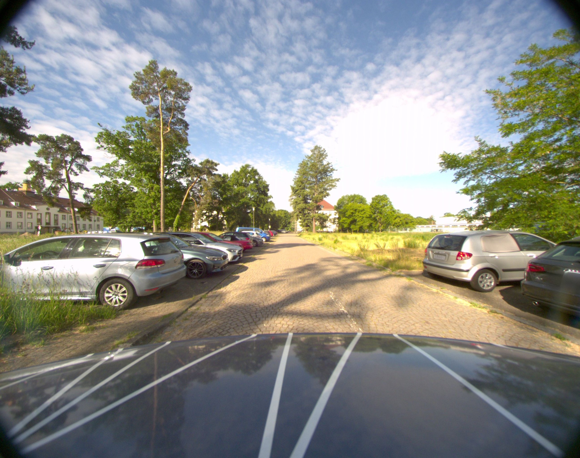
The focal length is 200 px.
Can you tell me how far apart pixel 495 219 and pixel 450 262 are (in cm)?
560

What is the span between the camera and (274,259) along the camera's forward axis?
38.0 feet

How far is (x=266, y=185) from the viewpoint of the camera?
75567mm

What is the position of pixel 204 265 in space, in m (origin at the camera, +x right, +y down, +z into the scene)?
(-2.74, 1.07, 6.41)

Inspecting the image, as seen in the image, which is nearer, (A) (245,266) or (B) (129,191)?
(A) (245,266)

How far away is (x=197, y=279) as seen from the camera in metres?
6.43

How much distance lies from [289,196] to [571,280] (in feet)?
232

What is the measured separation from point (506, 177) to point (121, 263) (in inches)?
504

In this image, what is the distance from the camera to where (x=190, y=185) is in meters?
49.4

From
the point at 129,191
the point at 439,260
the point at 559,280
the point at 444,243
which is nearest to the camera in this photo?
the point at 559,280

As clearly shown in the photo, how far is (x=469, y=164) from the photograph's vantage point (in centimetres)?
845

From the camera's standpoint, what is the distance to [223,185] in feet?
209

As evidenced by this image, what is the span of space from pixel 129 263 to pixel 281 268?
18.4 feet

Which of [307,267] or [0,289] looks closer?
[0,289]

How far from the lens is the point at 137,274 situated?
153 inches

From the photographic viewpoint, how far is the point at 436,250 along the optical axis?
6.18 metres

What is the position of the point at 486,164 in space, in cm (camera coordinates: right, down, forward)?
(785, -267, 819)

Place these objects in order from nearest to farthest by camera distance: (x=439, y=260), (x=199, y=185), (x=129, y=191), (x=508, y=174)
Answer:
1. (x=439, y=260)
2. (x=508, y=174)
3. (x=199, y=185)
4. (x=129, y=191)

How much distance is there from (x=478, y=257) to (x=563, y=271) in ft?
5.64

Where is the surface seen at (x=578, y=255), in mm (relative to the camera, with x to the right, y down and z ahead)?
(4976, 412, 3524)

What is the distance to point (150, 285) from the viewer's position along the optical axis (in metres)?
4.02

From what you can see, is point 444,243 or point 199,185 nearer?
point 444,243

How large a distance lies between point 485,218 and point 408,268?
4508 millimetres
